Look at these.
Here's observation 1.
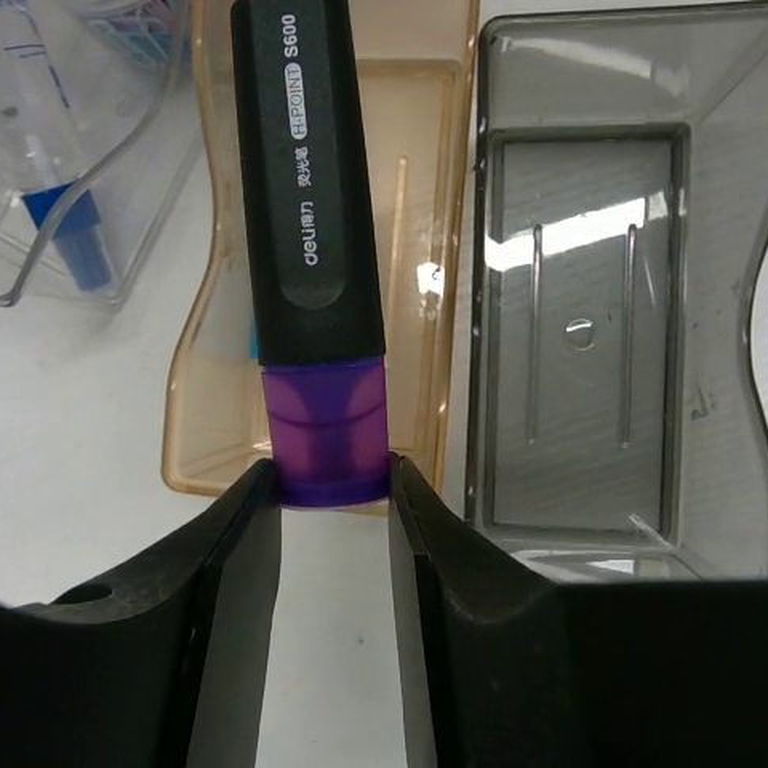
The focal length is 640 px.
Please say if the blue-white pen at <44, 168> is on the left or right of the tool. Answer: left
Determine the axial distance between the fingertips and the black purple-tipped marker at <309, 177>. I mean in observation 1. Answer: 1.6 inches
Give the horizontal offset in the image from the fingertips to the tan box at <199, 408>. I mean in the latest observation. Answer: left: 1.7 inches
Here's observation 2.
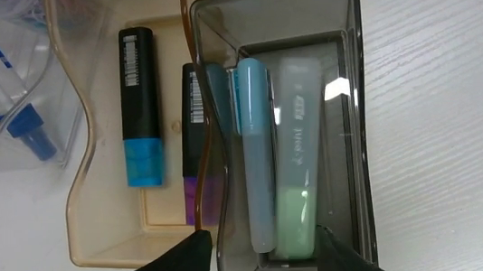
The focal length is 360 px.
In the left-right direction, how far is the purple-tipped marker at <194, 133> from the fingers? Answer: left: 1.8 inches
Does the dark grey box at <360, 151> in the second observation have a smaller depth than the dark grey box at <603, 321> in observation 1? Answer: yes
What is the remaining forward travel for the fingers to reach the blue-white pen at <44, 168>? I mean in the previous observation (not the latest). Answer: 4.5 inches
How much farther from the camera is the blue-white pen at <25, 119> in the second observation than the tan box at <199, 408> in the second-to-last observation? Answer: 1.5 inches
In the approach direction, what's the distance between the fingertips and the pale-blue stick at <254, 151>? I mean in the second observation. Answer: 2.9 inches
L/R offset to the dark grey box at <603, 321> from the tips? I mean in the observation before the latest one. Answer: right: 3.6 inches
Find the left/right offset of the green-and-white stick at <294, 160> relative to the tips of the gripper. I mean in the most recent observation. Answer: right: 0.7 inches
